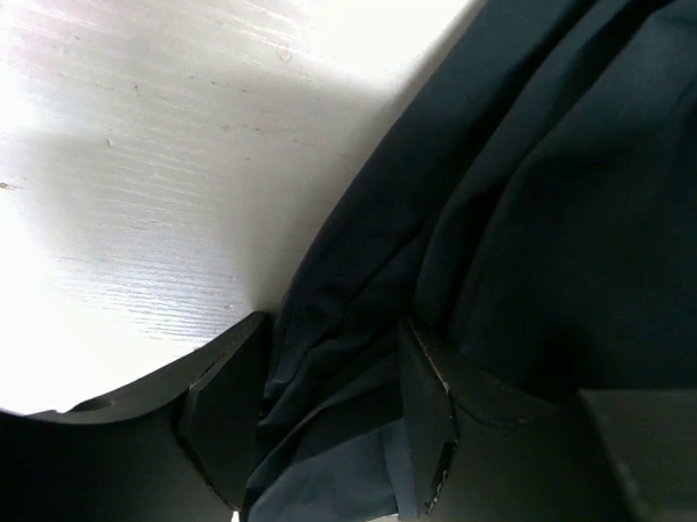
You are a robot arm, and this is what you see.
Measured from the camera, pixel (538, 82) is 9.8 centimetres away.
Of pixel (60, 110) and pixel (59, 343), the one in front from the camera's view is pixel (60, 110).
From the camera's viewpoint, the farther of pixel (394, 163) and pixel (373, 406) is pixel (373, 406).
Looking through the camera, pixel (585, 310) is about 14.1 centimetres away.
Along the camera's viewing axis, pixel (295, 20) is 8.4 centimetres out.
